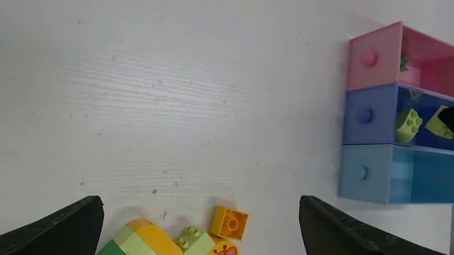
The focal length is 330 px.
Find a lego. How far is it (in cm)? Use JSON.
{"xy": [229, 224], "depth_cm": 37.0}
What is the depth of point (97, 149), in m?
0.31
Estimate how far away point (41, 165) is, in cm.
29.1
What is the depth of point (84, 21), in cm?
30.1
